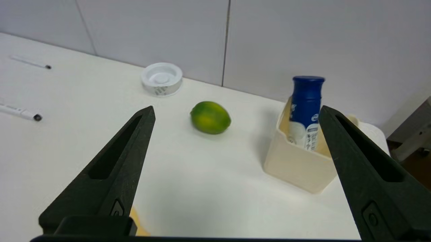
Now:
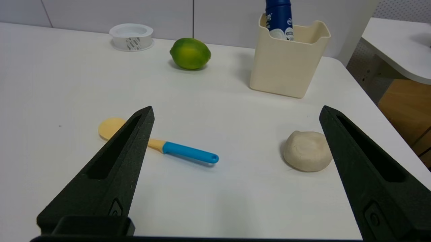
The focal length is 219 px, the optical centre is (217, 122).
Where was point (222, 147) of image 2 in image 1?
out of view
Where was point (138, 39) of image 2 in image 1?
[165, 87]
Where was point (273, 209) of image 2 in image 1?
out of view
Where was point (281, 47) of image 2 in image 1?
[297, 152]
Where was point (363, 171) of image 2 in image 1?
on the gripper
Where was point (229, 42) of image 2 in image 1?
[258, 93]
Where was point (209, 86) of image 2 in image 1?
[222, 159]
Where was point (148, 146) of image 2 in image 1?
hidden
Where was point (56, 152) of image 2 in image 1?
hidden
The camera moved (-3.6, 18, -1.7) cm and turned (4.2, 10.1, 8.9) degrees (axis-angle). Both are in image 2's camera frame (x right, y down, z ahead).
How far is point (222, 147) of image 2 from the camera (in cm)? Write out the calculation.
Match in image 1: out of view, so can't triangulate
Depth by eye: about 31.5 cm
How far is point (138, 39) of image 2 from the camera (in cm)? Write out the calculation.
Match in image 1: (165, 87)
Lens distortion: small
Without the rotation = (165, 87) rotated by (-4.2, -10.1, -8.9) degrees = (119, 114)
Disparity in y = 114 - 39 = 75 px
Pixels from centre = 114 - 122 = -8 px
Depth = (focal length * move down - pixels from centre * move ahead) / disparity = (219 * 18 - (-8) * (-1.7)) / 75 = (3942 - 13.6) / 75 = 3928.4 / 75 = 52.4 cm
